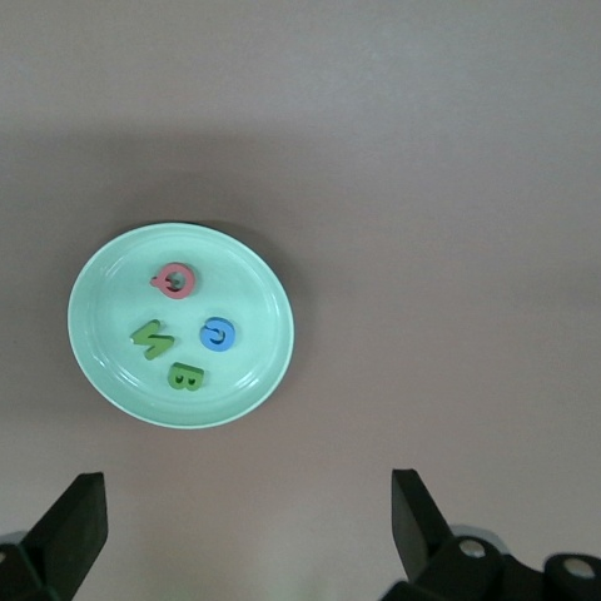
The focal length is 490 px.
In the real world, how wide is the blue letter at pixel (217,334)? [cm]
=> I'd say 3.2 centimeters.
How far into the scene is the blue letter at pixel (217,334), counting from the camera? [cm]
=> 44.5 centimeters.
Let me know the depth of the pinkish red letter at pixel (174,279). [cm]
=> Looks like 43.2 centimeters.
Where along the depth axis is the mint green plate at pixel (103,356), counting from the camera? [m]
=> About 0.449 meters.
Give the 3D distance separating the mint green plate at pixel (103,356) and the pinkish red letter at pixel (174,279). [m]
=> The distance is about 0.101 meters.
